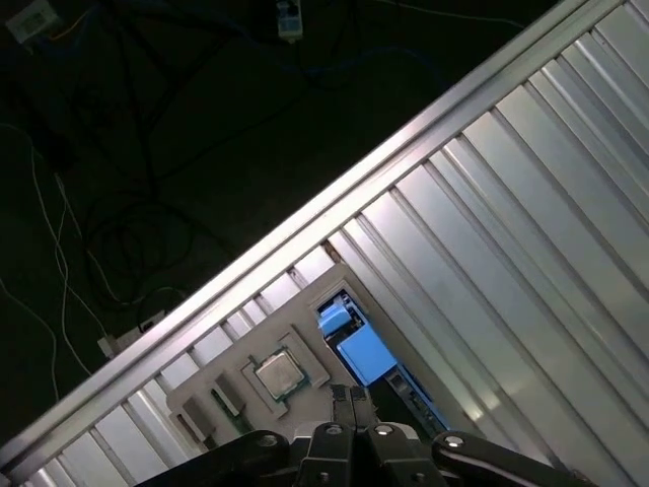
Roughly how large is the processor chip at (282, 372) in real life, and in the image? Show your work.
Physical span ≈ 3.3 cm
Opposite edges: (265, 385), (295, 363)
Apparent span = √((295 - 265)² + (385 - 363)²) = 37 px
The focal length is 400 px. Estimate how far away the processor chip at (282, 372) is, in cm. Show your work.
Depth = focal length × physical span / apparent span = 400 × 3.3 / 37 = 35.7 cm
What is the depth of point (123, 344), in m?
1.183
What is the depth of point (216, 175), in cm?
121.2
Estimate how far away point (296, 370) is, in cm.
34.9
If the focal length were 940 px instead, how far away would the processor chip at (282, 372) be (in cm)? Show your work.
Depth = focal length × physical span / apparent span = 940 × 3.3 / 37 = 83.8 cm
